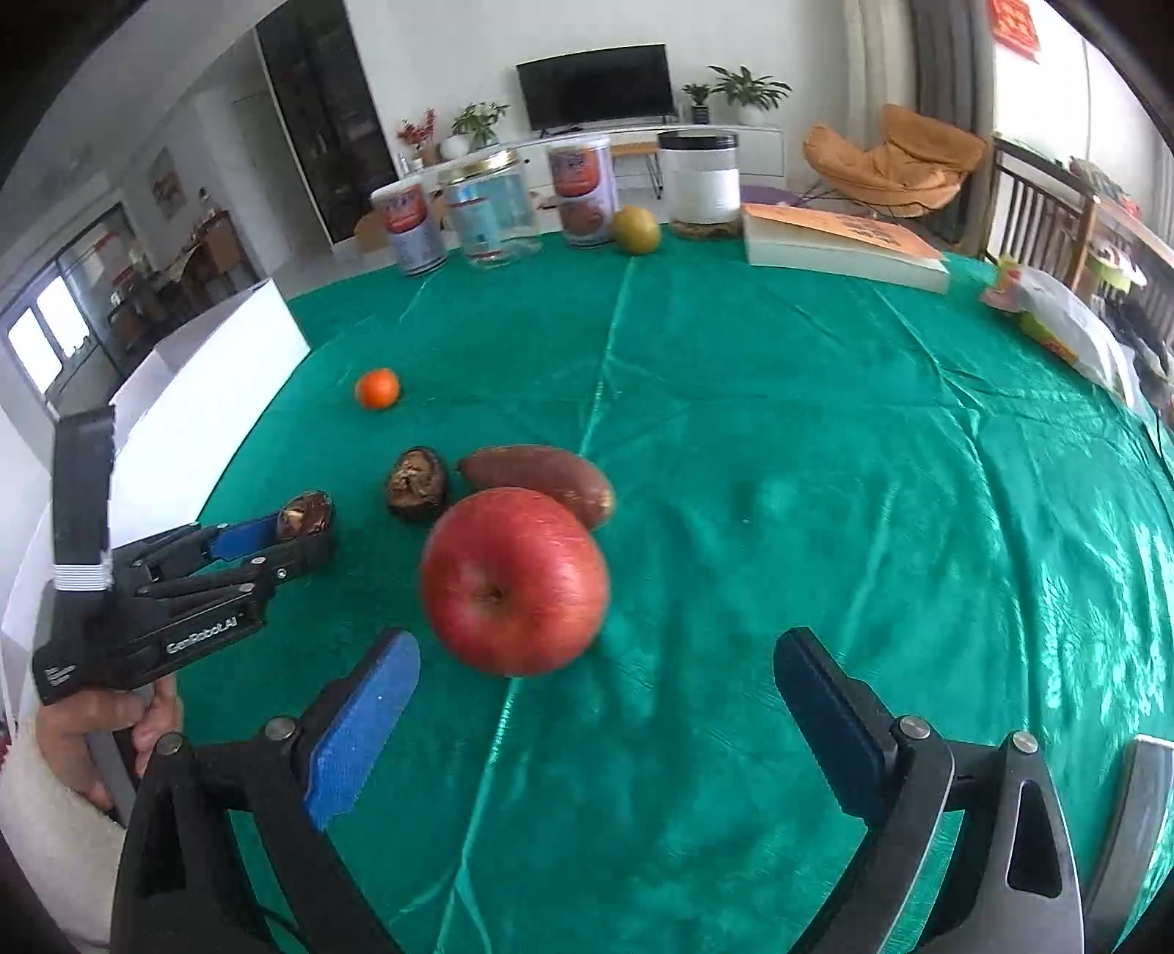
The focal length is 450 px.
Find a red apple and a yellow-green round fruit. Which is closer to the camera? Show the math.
Red apple: at (515, 588), depth ≈ 13.4 cm
Yellow-green round fruit: at (633, 227), depth ≈ 36.7 cm
Comparison: 13.4 < 36.7
Closer: red apple
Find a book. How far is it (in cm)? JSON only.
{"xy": [784, 236], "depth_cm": 33.8}
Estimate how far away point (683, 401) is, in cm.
25.3
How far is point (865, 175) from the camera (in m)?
1.117
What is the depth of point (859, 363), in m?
0.255
